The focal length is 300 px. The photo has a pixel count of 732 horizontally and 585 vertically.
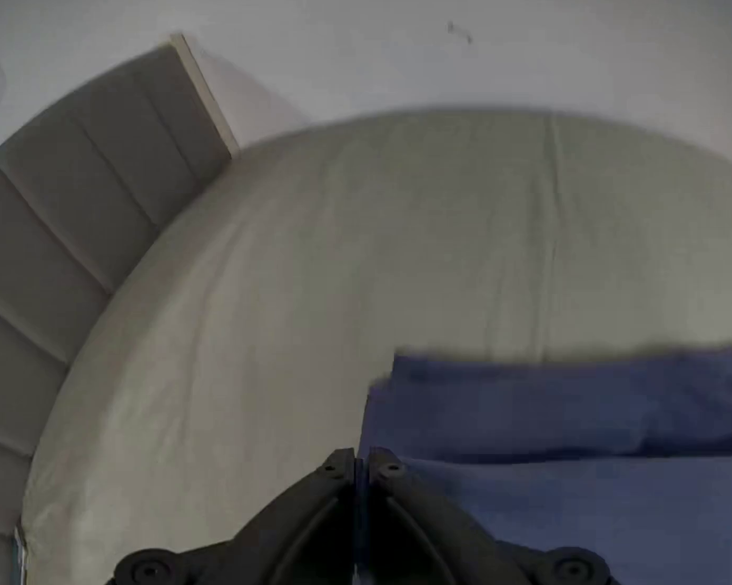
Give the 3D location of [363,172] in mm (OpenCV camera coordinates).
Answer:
(-2, -148, 351)

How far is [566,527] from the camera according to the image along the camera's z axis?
9.3cm

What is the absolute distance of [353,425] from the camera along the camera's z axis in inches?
6.24

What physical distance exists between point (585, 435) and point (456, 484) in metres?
0.077

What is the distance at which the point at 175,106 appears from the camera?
49.8 centimetres

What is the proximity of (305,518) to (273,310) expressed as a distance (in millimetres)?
189

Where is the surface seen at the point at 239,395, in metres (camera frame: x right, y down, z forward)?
(-0.089, 0.071, 0.188)

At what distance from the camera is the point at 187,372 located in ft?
0.704

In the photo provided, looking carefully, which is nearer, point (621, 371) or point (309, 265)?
point (621, 371)

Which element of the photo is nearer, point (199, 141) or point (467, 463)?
point (467, 463)

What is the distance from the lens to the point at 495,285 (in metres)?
0.199

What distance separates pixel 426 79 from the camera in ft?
1.701

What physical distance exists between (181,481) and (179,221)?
16.87 inches

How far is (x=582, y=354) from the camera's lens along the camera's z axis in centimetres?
15.0

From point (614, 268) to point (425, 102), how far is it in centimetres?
53.8

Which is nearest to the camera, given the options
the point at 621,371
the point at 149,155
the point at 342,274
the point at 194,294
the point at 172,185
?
the point at 621,371

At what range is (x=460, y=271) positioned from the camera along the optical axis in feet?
0.704

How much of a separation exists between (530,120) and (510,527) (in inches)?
20.30

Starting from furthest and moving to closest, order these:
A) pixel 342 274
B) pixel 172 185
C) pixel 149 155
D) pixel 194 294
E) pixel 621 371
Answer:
pixel 172 185 > pixel 149 155 > pixel 194 294 > pixel 342 274 > pixel 621 371

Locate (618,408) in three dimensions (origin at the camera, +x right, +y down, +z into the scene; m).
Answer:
(0.144, 0.060, 0.121)

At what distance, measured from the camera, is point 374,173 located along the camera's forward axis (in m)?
0.342

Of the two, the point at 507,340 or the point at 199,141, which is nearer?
the point at 507,340

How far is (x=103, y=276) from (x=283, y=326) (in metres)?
0.422
